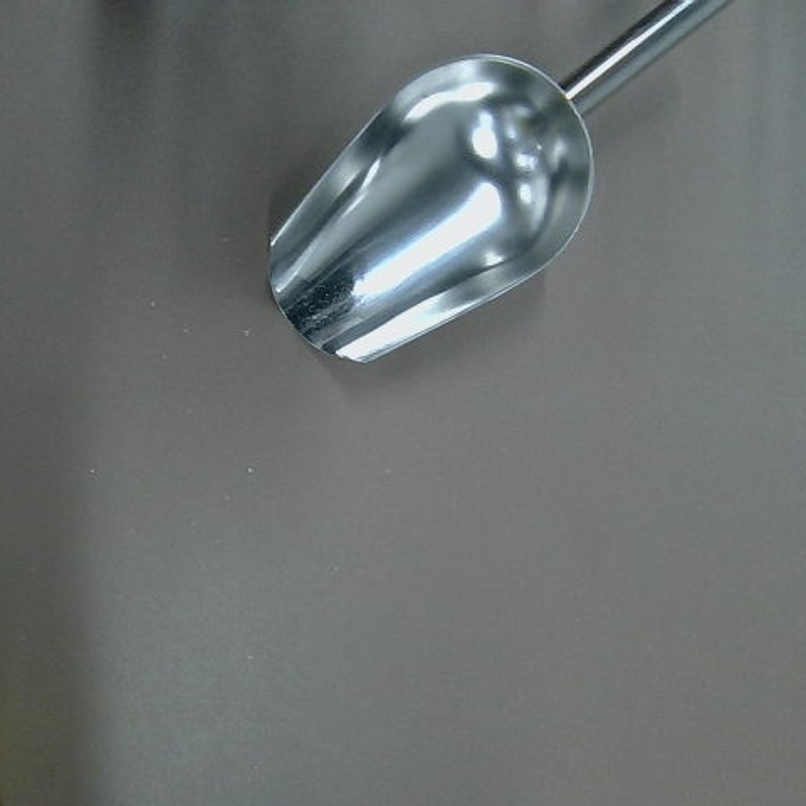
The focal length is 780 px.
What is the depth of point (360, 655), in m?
0.364
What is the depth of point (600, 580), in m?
0.379
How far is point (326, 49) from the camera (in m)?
0.358
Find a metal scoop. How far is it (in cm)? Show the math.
Position in the image: (442, 204)
Endpoints: (422, 74), (576, 229)
Apparent span = sqrt((576 - 422)^2 + (229 - 74)^2) = 218 px
Actual span: about 9.2 cm
Depth = focal length * actual span / apparent span = 780 * 9.2 / 218 = 32.9 cm
